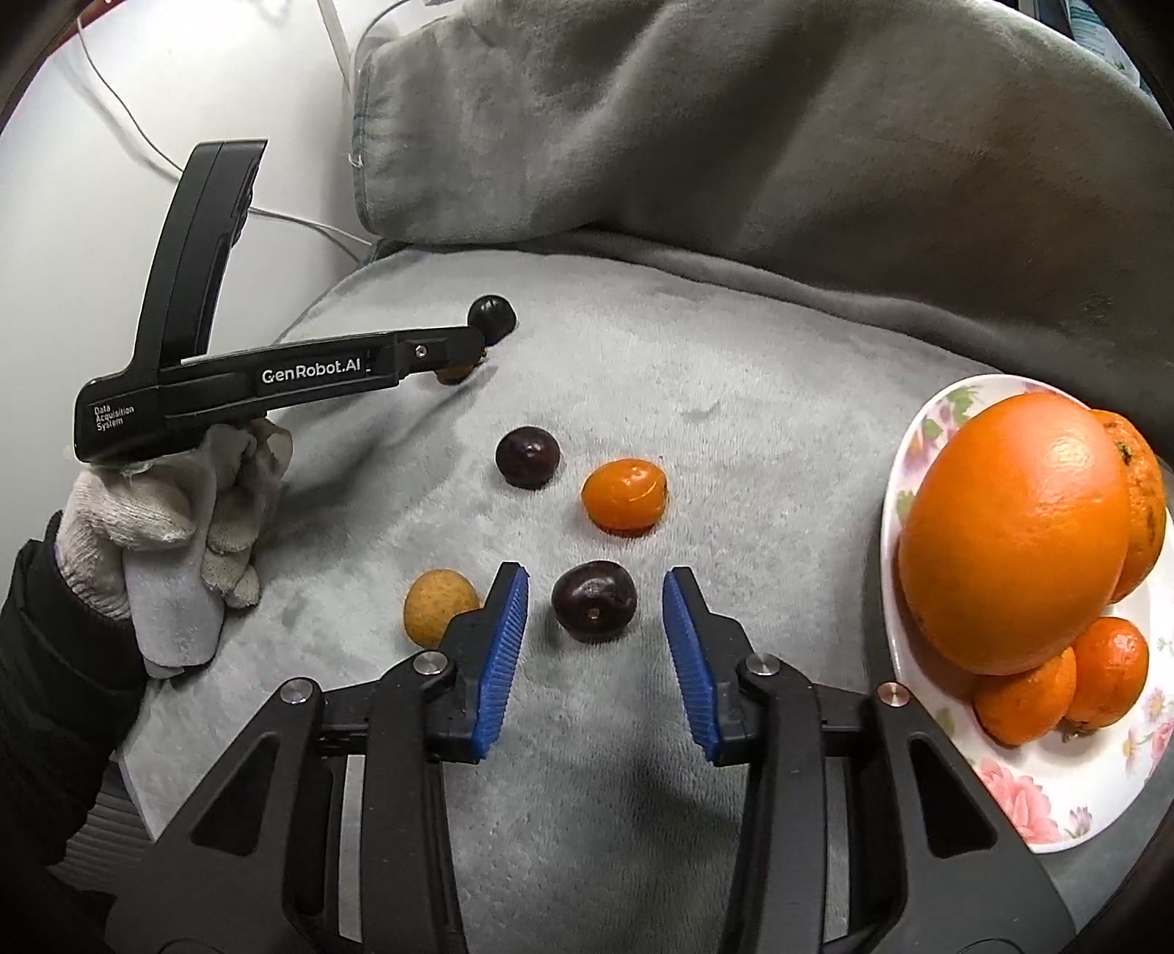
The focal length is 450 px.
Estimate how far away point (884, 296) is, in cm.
19.5
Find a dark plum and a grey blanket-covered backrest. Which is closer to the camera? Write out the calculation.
Dark plum: at (593, 597), depth ≈ 12.5 cm
Grey blanket-covered backrest: at (845, 194), depth ≈ 16.3 cm
Depths: 12.5 < 16.3
Answer: dark plum
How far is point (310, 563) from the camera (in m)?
0.167
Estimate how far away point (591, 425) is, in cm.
18.6
